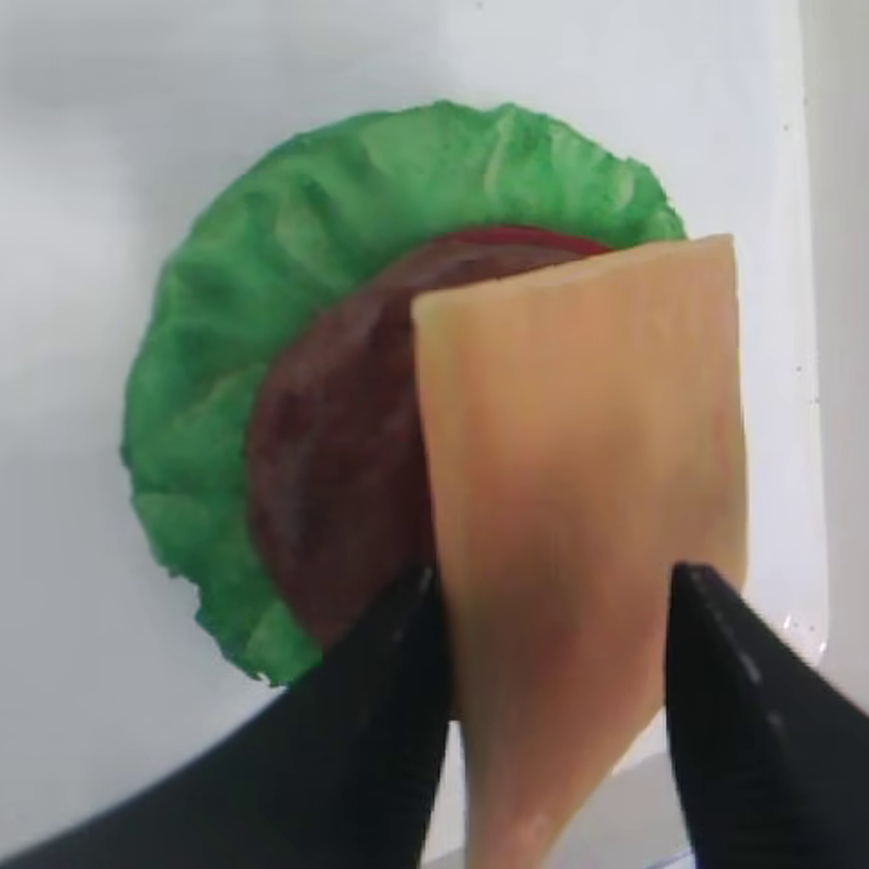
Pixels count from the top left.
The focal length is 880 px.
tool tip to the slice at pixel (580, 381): 30 millimeters
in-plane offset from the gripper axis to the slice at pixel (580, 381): right: 3 millimeters and up: 26 millimeters
